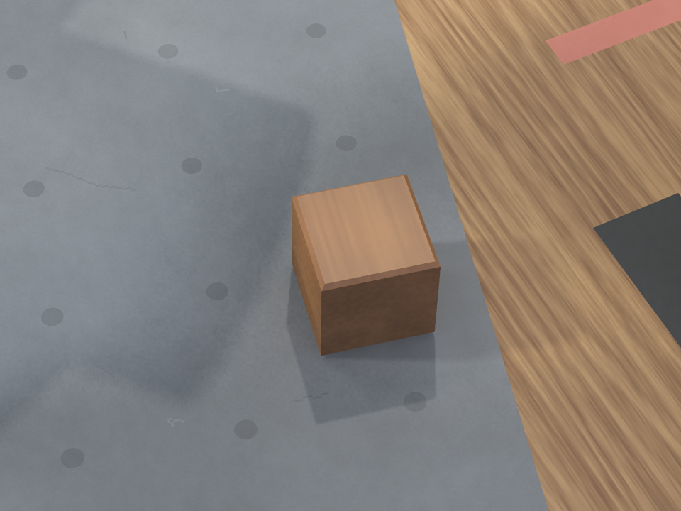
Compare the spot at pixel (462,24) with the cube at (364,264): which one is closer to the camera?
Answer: The cube at (364,264)
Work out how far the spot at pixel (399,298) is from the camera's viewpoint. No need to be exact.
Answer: About 0.57 m
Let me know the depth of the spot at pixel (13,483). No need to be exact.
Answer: About 0.56 m
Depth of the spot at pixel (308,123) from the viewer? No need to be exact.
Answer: About 0.64 m
